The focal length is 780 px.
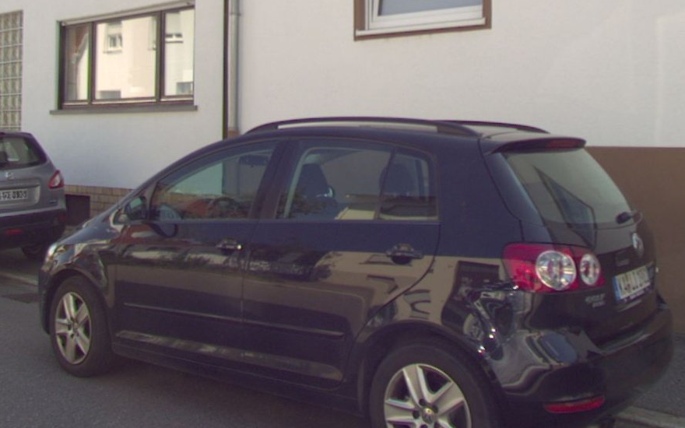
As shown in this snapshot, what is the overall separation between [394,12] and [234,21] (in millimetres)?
2015

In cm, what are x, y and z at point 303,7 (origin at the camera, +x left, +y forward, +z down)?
(39, 763, -202)

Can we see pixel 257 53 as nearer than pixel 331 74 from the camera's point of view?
No

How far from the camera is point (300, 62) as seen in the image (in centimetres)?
772

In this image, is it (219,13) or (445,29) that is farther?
(219,13)

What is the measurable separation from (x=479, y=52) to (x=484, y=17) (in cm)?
29

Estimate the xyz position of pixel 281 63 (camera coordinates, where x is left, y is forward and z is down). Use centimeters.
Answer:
(64, 788, -151)

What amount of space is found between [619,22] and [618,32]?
0.07 m

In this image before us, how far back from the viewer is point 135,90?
10.2 metres

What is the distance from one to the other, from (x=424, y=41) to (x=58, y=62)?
6477 mm

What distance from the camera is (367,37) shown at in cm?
719

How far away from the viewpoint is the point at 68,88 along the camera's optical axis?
36.9 feet

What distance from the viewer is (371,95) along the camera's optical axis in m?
7.22

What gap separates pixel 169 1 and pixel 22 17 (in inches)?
134

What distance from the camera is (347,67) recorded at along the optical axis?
7.38 metres

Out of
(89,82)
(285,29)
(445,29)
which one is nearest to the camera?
(445,29)

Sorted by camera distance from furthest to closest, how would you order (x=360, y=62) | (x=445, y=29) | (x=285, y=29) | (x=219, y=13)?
(x=219, y=13), (x=285, y=29), (x=360, y=62), (x=445, y=29)

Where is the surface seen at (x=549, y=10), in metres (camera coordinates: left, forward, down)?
(-1.66, 6.14, -1.59)

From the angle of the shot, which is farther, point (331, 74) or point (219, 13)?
point (219, 13)

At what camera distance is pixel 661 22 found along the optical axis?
222 inches

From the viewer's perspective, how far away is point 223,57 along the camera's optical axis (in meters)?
8.80

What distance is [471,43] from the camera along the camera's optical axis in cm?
654

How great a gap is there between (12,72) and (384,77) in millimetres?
7571
